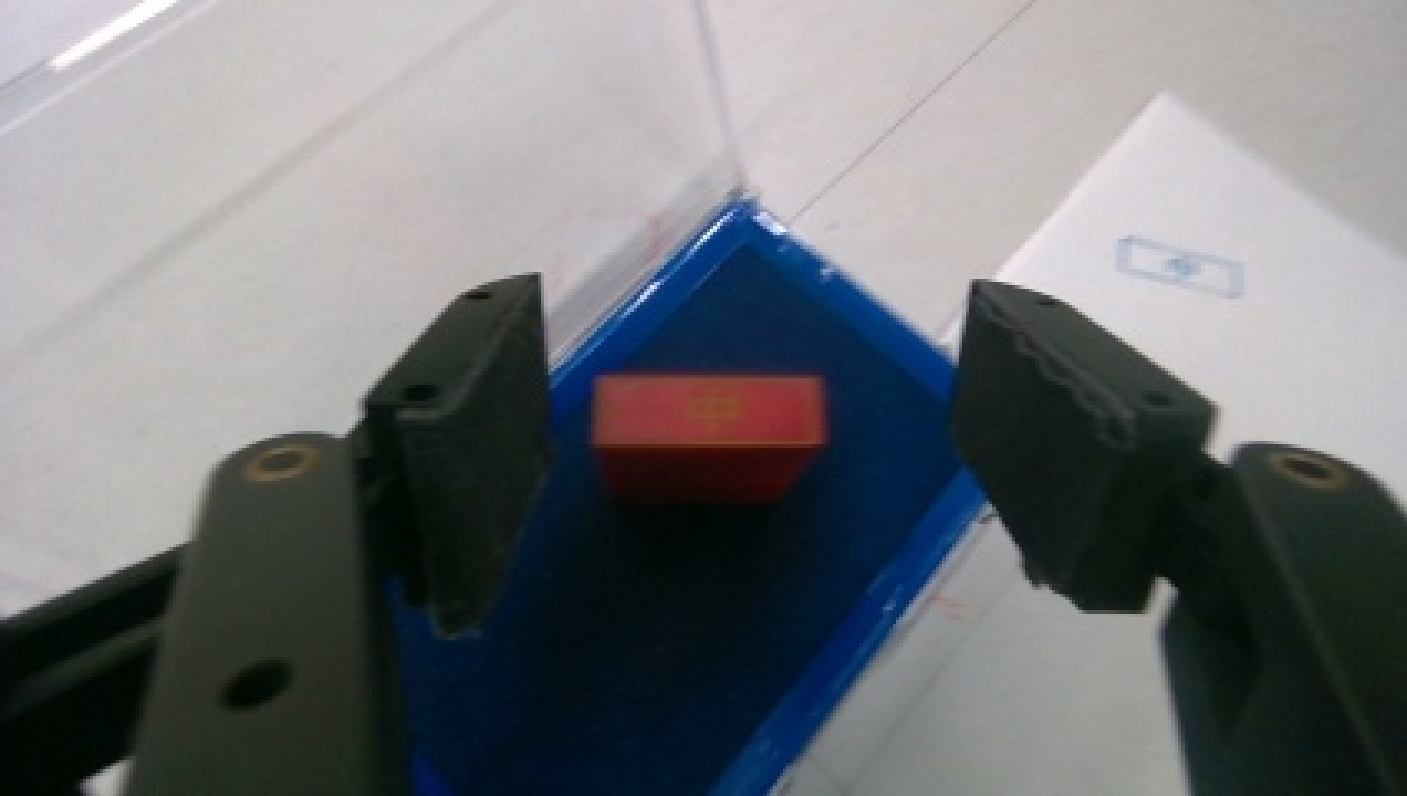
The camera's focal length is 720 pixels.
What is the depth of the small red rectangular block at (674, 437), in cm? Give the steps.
Actual size ≈ 3.6 cm
Edge pixels: (592, 437), (824, 437)
Apparent size = 824 − 592 = 232 px
Distance = focal length × actual size / apparent size = 720 × 3.6 / 232 = 11.2 cm
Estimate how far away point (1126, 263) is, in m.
0.181
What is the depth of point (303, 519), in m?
0.068
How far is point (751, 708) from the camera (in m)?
0.129
